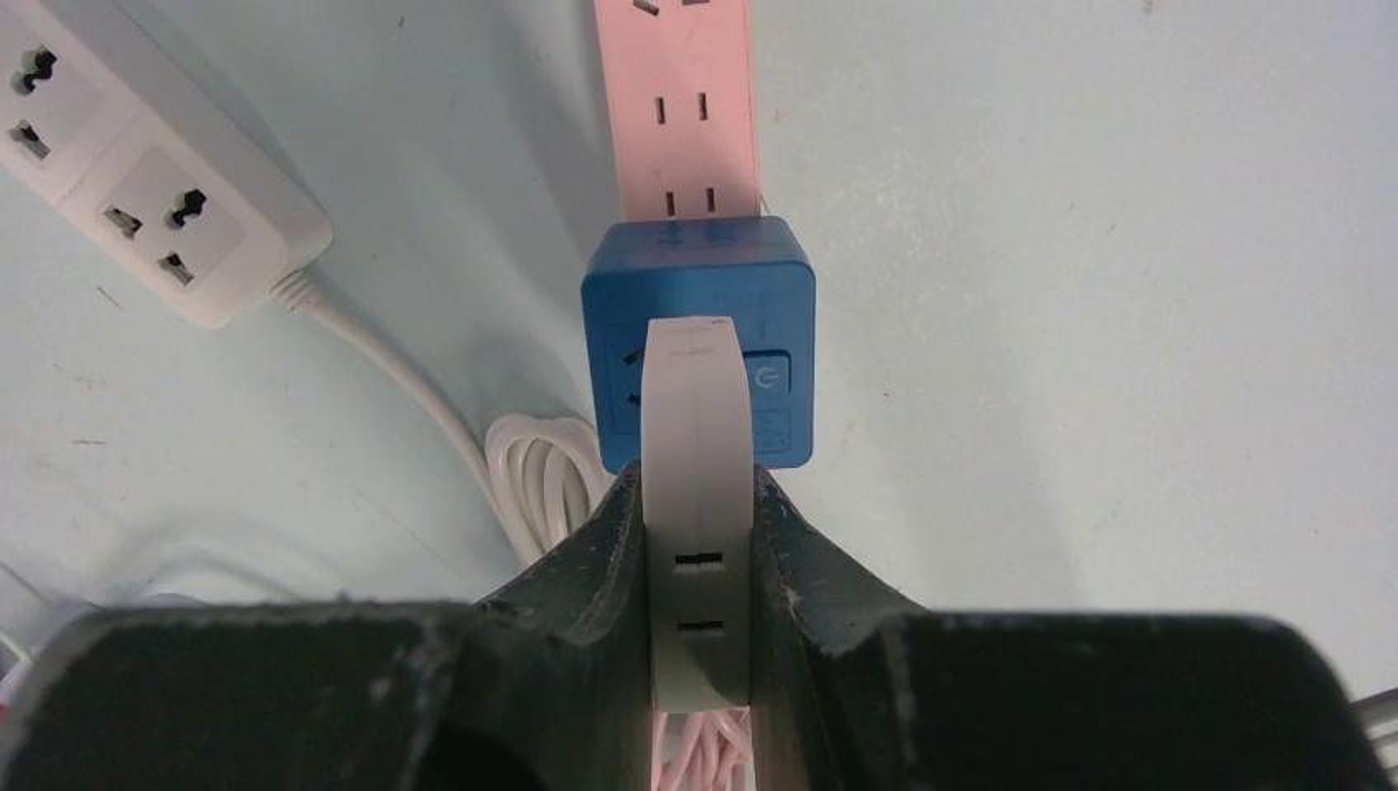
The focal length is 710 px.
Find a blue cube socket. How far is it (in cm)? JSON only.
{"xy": [691, 267], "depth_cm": 17.6}
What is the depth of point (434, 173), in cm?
24.5
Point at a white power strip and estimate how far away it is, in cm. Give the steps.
Pixel: (124, 147)
Opposite edges: (69, 219), (198, 89)
Apparent size = √((198 − 69)² + (219 − 89)²) = 183 px
True size ≈ 5.6 cm
Distance from the camera = focal length × true size / apparent size = 710 × 5.6 / 183 = 21.7 cm
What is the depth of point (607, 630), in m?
0.069
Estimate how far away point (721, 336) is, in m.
0.123
